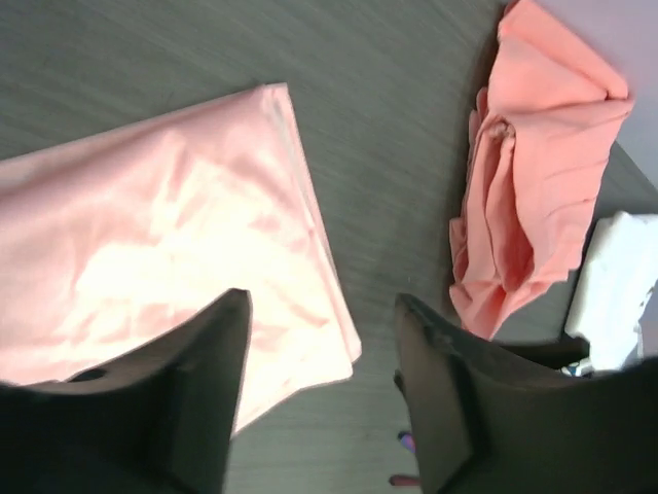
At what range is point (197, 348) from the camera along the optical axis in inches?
3.58

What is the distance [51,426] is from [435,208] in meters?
0.37

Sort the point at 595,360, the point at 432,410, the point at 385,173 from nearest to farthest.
the point at 432,410 → the point at 385,173 → the point at 595,360

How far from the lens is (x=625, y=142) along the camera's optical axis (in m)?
0.52

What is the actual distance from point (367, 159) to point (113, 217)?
0.19 meters

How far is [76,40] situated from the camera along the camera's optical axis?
0.22 meters

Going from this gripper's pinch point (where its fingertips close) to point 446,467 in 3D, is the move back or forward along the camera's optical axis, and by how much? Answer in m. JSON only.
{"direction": "back", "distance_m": 0.069}

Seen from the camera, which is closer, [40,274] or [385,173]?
[40,274]

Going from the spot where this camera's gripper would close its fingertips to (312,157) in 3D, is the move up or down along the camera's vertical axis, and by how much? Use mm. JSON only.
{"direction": "up", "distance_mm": 87}

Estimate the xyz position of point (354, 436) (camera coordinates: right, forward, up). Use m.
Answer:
(0.025, 0.416, -0.194)

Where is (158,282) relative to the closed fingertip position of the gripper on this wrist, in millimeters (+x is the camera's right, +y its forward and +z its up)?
(-113, 123, -4)

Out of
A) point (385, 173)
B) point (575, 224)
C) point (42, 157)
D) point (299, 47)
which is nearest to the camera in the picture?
point (42, 157)

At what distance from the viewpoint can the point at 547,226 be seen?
1.331ft

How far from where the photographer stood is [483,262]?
1.288 ft

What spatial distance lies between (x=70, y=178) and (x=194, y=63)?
10.1cm

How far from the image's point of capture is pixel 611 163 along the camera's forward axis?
1.732ft

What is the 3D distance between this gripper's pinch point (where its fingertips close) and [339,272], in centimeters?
20.1

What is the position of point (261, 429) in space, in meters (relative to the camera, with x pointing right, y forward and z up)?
(-0.060, 0.352, -0.158)

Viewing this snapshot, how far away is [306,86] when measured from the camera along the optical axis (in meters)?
0.29

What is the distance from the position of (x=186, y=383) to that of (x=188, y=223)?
21.2cm

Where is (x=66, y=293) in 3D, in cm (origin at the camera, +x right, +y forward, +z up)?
(-16.2, 24.6, -2.7)

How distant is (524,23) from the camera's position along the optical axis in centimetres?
35.4

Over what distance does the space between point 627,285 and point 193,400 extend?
69.1 cm

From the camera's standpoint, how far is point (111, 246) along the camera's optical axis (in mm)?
252

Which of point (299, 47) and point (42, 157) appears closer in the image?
point (42, 157)

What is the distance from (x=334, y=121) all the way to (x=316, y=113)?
0.056ft

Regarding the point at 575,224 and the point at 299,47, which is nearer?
the point at 299,47
